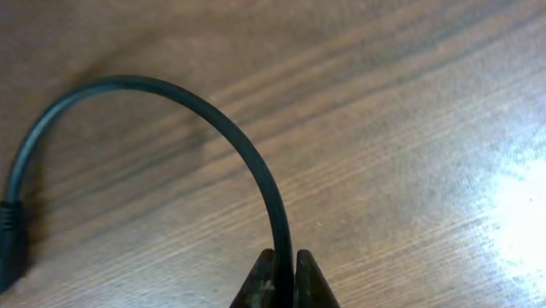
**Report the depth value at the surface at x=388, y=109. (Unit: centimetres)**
14.1 cm

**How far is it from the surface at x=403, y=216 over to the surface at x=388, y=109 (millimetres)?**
50 mm

